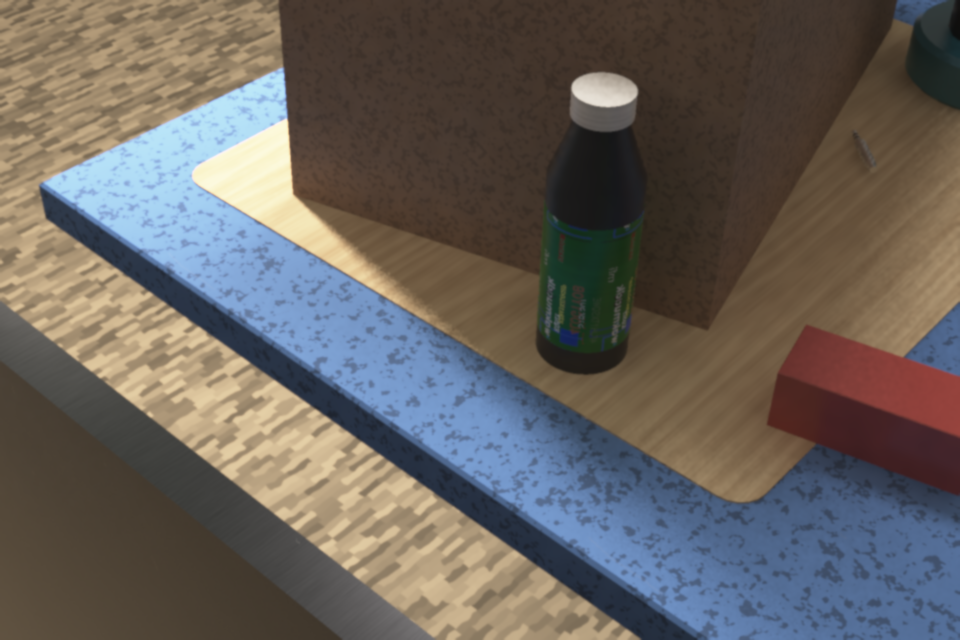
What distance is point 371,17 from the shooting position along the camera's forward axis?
29.33 inches

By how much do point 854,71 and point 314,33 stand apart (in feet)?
1.221

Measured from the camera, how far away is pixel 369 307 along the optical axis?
77.2 cm

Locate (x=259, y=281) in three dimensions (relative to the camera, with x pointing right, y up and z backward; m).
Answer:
(-0.121, 0.021, -0.787)

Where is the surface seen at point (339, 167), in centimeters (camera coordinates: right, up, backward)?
(-8.0, 8.7, -81.8)

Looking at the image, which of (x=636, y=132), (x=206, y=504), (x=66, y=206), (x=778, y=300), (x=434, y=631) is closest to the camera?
(x=206, y=504)

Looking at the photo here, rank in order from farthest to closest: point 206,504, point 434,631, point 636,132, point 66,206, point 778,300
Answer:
point 434,631 → point 66,206 → point 778,300 → point 636,132 → point 206,504

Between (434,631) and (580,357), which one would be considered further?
(434,631)

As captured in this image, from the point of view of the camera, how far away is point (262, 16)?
280.7 centimetres

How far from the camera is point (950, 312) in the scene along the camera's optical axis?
0.780m

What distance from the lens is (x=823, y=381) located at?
680mm

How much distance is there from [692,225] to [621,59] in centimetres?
9.4

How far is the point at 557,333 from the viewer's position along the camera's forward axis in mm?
721

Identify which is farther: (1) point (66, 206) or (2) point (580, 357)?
(1) point (66, 206)

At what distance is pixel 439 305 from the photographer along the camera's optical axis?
0.773 meters

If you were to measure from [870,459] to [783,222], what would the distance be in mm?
196

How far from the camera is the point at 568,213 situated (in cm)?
67.3

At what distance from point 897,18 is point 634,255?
1.472 feet

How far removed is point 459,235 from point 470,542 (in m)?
1.030

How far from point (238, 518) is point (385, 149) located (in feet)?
1.151

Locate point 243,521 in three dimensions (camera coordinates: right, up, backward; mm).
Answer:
(-79, -68, -483)

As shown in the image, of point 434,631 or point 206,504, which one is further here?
point 434,631

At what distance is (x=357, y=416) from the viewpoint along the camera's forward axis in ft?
2.369
